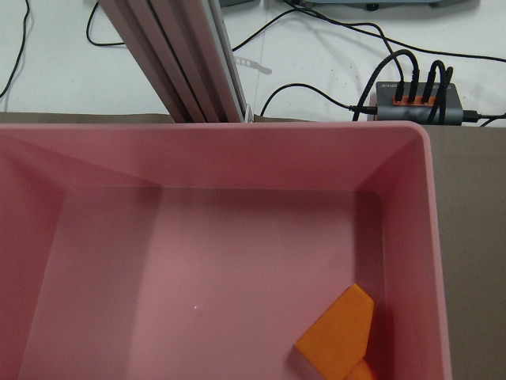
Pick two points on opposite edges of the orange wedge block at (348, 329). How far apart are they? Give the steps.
Real size ≈ 5.9 cm
Opposite edges: (314, 365), (373, 304)
Size in the image = √((373 - 314)² + (365 - 304)²) = 85 px
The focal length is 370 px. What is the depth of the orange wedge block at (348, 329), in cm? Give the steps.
Depth = focal length · real size / size in the image = 370 · 5.9 / 85 = 25.7 cm
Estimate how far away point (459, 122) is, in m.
0.412
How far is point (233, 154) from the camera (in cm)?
28.2
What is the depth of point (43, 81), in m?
0.565
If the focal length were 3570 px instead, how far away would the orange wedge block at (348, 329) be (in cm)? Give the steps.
Depth = focal length · real size / size in the image = 3570 · 5.9 / 85 = 247.8 cm
